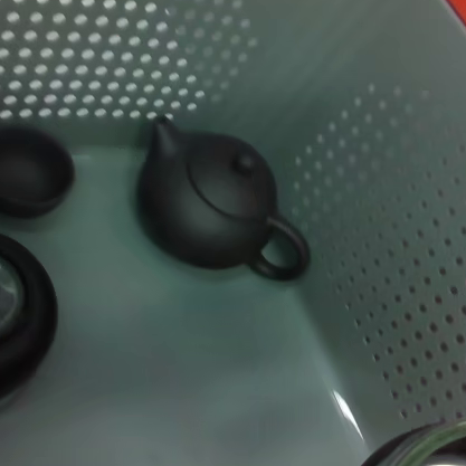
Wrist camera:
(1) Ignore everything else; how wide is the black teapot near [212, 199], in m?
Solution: 0.085 m
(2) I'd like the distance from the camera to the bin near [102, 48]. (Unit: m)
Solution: 0.320 m
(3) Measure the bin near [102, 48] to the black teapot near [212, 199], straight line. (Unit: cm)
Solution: 9.2 cm
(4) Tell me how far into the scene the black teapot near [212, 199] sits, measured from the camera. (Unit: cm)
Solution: 34.6 cm
